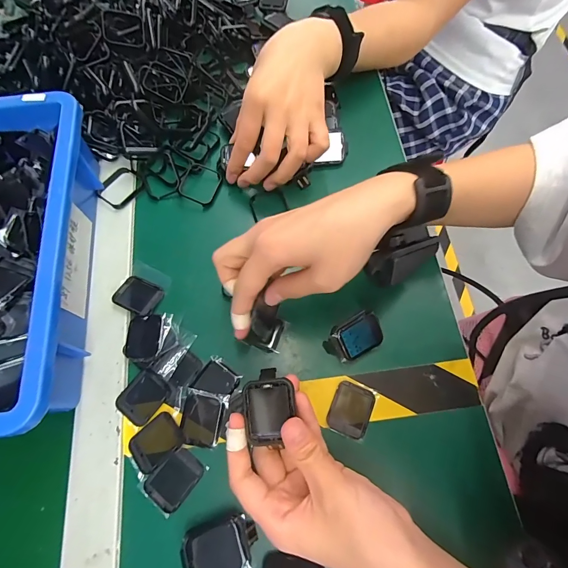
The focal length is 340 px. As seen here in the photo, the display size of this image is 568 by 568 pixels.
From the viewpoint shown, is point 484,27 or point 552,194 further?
point 484,27

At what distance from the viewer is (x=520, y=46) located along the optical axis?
0.575 m

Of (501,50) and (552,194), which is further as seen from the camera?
(501,50)

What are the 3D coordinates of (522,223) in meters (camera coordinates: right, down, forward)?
(0.209, -0.053, 0.298)

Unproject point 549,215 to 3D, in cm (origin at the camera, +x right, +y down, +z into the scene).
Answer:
(21.7, -5.6, 27.7)

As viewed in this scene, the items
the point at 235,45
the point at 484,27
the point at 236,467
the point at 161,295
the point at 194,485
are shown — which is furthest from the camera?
the point at 484,27

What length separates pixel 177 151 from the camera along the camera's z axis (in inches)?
14.66

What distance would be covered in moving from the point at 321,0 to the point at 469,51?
2.844 feet

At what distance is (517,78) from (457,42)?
0.130 metres

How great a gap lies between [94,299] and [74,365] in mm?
61

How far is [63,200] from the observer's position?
0.884 ft

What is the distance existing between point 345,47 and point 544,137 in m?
0.201

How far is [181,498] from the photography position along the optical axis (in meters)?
0.257

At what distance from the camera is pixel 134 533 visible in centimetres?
25.0

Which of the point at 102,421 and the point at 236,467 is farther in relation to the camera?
the point at 102,421

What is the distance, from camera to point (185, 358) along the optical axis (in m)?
0.295

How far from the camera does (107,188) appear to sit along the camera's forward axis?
1.163 feet

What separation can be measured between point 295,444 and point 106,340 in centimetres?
19.3

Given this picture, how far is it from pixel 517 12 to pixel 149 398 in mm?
758

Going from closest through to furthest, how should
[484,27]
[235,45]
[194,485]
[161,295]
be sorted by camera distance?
[194,485] → [161,295] → [235,45] → [484,27]

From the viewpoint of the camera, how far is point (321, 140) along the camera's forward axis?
0.321 metres

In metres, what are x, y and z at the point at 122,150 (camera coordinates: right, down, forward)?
(-0.163, -0.134, 0.342)

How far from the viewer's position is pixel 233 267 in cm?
25.5
